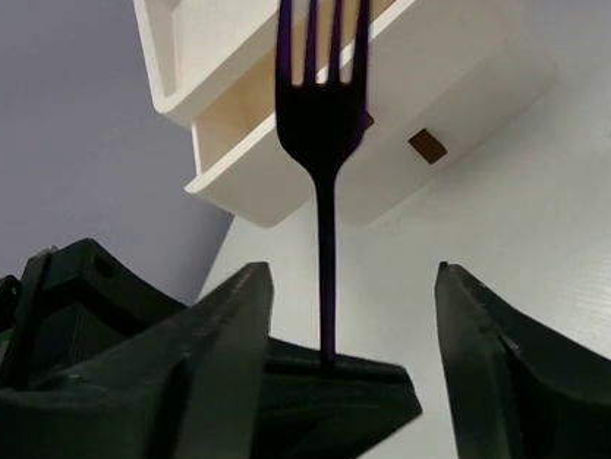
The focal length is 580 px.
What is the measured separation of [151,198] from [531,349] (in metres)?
0.711

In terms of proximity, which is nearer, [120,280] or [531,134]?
[120,280]

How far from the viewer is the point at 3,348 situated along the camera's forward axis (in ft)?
0.519

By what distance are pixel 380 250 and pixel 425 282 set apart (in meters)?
0.071

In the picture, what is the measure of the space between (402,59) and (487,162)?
20.6 centimetres

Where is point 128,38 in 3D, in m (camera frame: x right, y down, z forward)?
(-0.214, -0.231, 0.702)

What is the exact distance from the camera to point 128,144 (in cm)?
72.4

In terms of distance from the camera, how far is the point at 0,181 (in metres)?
0.646

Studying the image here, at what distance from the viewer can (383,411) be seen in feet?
0.618

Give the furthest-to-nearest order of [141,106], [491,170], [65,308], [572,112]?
1. [141,106]
2. [491,170]
3. [572,112]
4. [65,308]

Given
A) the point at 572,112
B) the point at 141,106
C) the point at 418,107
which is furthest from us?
the point at 141,106

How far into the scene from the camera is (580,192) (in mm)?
457

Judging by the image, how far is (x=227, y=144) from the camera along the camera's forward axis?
486 mm

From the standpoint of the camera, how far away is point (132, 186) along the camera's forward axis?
73.8 cm

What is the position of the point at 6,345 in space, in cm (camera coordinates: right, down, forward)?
(-7.7, 3.0, 15.8)

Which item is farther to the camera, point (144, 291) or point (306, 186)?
point (306, 186)

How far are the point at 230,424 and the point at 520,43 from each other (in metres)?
0.456

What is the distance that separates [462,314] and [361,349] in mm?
460

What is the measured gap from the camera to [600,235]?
0.432m

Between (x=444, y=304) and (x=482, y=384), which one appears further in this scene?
(x=444, y=304)

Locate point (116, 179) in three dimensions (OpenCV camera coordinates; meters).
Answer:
(-0.230, -0.062, 0.723)

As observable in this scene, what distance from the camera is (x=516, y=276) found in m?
0.470

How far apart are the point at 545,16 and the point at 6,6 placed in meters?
0.562
